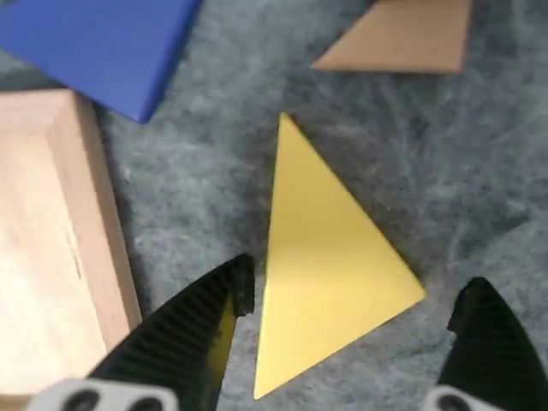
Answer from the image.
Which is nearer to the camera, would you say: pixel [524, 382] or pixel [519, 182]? Pixel [524, 382] is nearer.
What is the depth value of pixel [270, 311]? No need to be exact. Roughly 0.12 meters from the viewpoint.
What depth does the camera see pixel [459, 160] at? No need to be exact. Roughly 0.11 meters.
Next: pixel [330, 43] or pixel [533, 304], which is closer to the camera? It's pixel [330, 43].
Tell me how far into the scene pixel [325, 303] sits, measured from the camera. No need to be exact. About 0.12 meters.
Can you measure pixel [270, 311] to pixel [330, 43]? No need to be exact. Straight line: 0.08 meters.
